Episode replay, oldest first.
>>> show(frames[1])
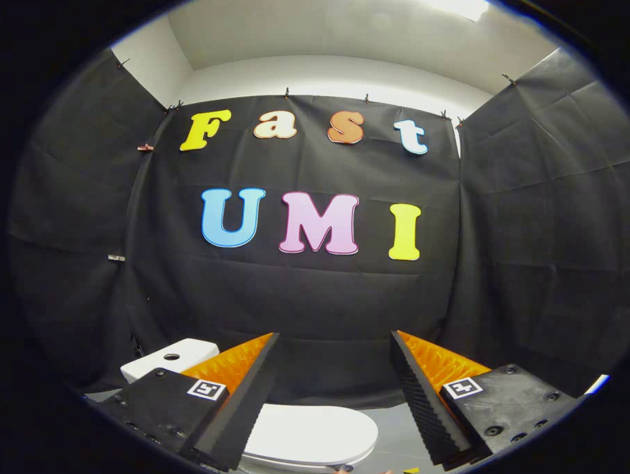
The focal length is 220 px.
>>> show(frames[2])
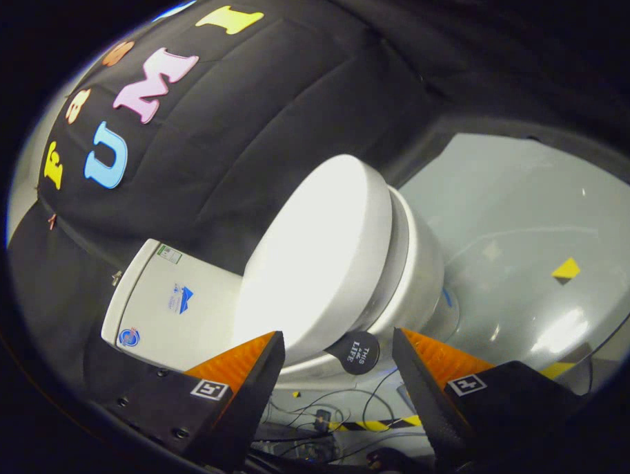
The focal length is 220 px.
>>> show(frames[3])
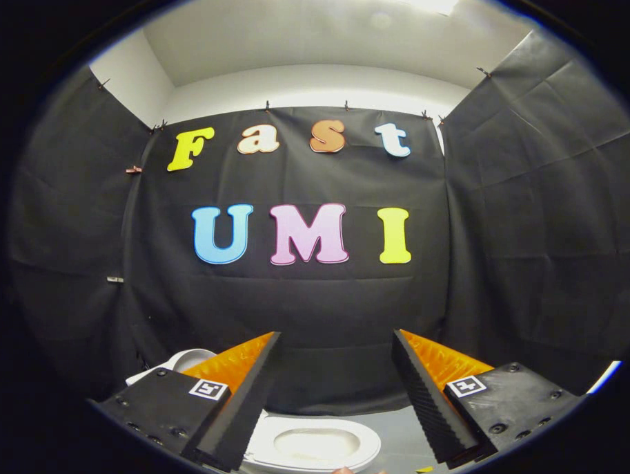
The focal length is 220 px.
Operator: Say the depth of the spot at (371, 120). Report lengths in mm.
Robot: Somewhere near 1148 mm.
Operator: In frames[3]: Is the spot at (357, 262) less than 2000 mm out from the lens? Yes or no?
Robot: yes
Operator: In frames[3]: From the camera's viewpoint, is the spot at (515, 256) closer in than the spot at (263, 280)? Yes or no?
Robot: yes
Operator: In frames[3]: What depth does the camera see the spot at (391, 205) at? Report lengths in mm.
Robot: The spot at (391, 205) sits about 1039 mm away.
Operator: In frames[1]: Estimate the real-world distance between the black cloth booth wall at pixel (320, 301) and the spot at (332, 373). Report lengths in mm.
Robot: Approximately 470 mm.
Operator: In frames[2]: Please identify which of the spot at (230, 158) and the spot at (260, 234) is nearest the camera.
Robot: The spot at (230, 158) is nearer.
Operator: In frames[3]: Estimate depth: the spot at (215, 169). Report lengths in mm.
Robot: Its depth is about 1085 mm.
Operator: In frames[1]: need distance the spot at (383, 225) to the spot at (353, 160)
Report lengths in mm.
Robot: Just about 405 mm.
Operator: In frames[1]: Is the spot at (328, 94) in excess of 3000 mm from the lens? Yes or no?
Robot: no
